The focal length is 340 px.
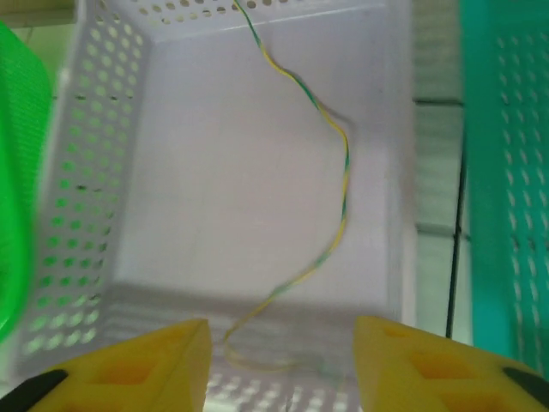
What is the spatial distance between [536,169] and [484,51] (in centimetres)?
11.9

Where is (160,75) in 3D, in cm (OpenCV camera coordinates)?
(-11.4, -13.5, 33.9)

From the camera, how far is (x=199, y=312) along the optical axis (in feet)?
0.91

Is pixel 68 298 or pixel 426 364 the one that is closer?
pixel 426 364

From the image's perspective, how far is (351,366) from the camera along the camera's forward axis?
0.24 meters

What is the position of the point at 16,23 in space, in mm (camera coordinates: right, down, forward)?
(-334, -241, 436)

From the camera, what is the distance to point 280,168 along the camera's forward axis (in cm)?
28.2

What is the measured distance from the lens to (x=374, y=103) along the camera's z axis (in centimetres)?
27.0

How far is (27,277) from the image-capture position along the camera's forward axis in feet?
0.72

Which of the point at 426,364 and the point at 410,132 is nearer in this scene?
the point at 426,364

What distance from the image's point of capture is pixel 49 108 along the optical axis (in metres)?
0.36

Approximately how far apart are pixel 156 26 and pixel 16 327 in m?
0.29

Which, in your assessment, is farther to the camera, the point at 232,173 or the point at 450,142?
the point at 232,173

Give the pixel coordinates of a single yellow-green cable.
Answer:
[346,172]

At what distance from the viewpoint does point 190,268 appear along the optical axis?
0.29 metres

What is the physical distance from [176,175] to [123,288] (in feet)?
0.36

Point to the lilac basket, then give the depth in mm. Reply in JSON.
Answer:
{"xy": [257, 171], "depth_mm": 287}

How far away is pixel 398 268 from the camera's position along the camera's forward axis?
23.9cm

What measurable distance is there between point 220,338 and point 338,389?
96 mm
